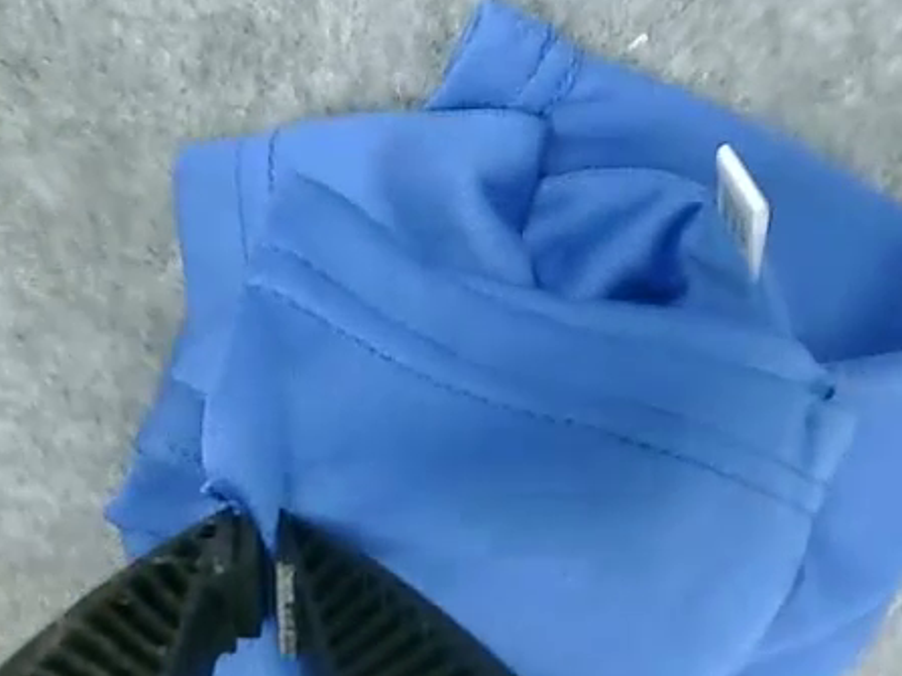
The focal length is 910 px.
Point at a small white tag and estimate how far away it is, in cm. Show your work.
Position in the image: (743, 206)
Opposite edges: (718, 152), (764, 249)
Size in the image = √((764 − 718)² + (249 − 152)²) = 107 px
Actual size ≈ 1.9 cm
Depth = focal length × actual size ÷ size in the image = 910 × 1.9 ÷ 107 = 16.2 cm
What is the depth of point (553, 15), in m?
0.157
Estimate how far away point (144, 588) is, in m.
0.115
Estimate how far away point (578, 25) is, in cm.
15.8
